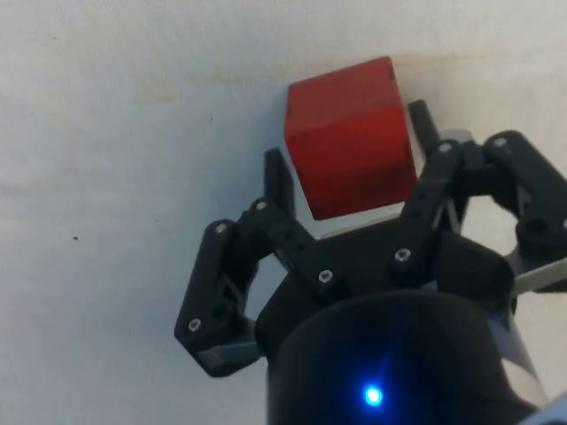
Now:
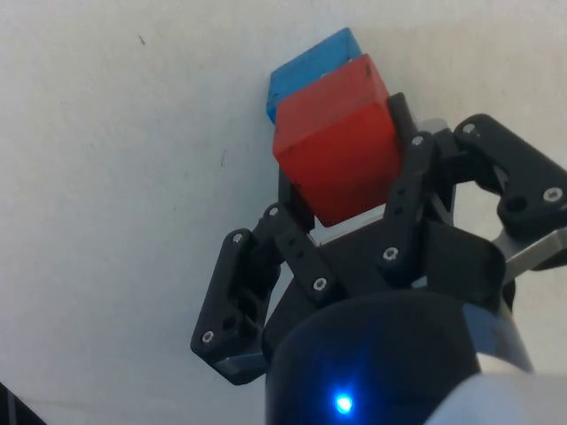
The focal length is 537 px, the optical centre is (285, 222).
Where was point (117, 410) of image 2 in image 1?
out of view
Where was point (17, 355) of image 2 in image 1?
out of view
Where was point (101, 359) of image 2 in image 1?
out of view
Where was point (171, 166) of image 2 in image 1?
out of view
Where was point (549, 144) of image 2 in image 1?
out of view
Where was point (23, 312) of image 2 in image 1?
out of view
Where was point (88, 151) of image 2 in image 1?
out of view
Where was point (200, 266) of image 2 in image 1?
out of view
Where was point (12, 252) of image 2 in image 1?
out of view
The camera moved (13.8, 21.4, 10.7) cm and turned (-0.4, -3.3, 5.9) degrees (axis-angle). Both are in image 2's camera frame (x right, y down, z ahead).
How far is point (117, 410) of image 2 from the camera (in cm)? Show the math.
Same point in image 1: out of view, so can't triangulate
Depth by eye: about 54.2 cm
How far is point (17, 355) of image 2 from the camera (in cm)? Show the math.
Same point in image 1: out of view, so can't triangulate
Depth by eye: about 48.9 cm
